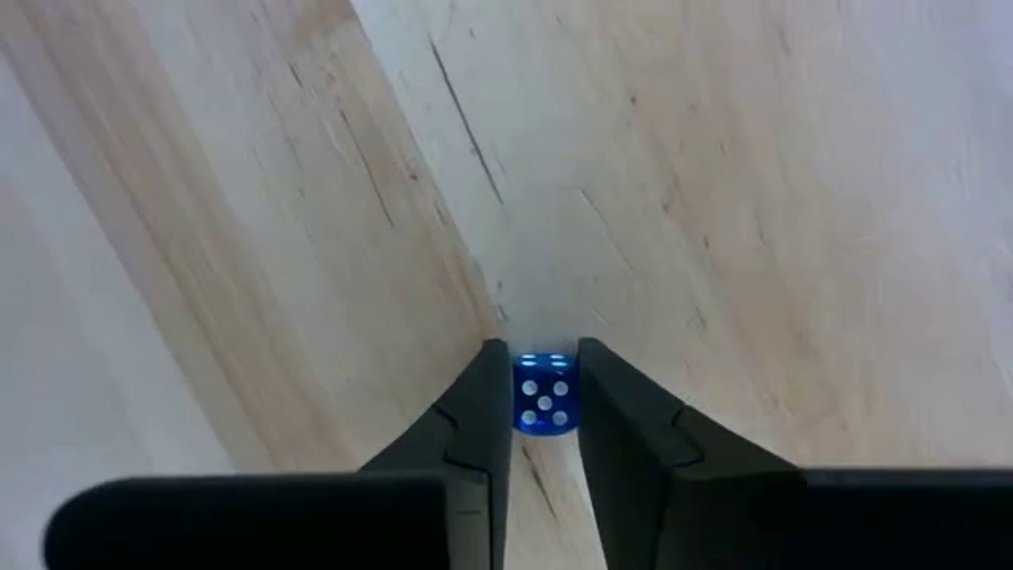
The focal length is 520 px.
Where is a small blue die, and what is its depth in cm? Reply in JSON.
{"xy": [546, 382], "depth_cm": 10.5}
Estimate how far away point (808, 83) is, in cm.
10.2
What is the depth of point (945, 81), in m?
0.100
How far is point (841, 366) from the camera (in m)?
0.107
